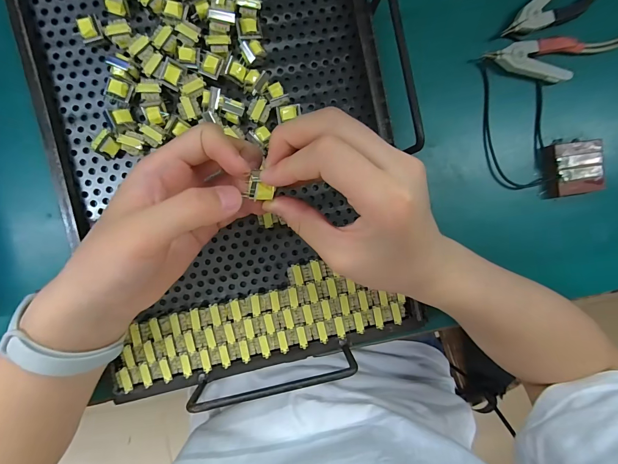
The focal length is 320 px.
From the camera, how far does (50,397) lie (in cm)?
21.3

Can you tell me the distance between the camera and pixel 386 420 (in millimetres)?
339

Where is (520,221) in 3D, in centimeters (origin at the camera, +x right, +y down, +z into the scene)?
(21.1, -1.0, 32.0)

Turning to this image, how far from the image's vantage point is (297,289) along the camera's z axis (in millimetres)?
271

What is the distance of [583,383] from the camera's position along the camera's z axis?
10.23 inches

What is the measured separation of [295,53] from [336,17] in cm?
4.8

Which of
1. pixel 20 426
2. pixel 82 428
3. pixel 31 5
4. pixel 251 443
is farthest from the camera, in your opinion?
pixel 82 428

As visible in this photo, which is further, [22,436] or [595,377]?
[595,377]

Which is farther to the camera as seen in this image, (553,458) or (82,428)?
(82,428)

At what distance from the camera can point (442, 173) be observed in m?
0.30

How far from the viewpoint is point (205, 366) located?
0.874 ft

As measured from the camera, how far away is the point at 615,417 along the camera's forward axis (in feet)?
0.75

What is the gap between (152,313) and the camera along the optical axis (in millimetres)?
276

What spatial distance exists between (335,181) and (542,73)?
10.45 inches

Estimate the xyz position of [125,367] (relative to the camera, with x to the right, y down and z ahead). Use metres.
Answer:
(-0.150, 0.111, 0.262)

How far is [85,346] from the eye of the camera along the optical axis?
0.20 meters

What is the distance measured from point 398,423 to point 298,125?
1.023ft

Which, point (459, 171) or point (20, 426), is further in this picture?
point (459, 171)

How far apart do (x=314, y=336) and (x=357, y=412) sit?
0.490 ft

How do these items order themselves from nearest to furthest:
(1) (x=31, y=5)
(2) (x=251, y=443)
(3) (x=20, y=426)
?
(3) (x=20, y=426)
(1) (x=31, y=5)
(2) (x=251, y=443)

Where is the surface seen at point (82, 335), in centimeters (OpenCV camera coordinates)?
(-13.8, 6.3, 19.5)

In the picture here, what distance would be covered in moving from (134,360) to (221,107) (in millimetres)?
218

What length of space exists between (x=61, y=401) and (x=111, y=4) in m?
0.30
